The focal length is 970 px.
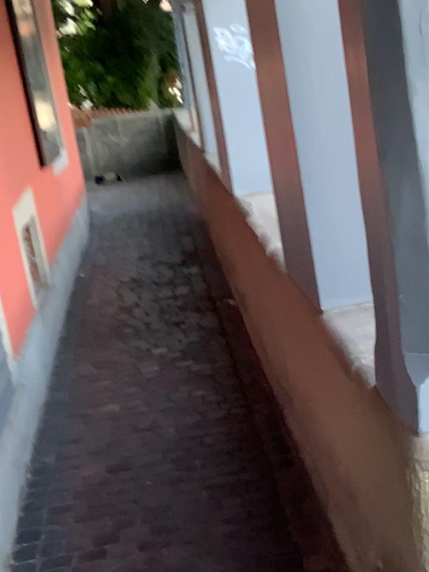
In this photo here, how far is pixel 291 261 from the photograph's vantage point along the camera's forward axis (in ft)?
8.32

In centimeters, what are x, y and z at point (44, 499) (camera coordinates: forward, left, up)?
(324, 57, -71)

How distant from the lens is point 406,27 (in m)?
1.43

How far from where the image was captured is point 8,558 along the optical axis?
285 centimetres

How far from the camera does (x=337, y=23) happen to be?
159 centimetres

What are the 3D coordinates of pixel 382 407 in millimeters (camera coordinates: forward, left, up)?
(1627, -285, -205)

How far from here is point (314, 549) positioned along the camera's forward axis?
8.65 feet

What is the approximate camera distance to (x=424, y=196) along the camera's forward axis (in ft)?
4.92

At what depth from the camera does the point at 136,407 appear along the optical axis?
13.1ft

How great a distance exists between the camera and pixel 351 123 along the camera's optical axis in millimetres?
1552

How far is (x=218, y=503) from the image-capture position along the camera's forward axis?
306cm
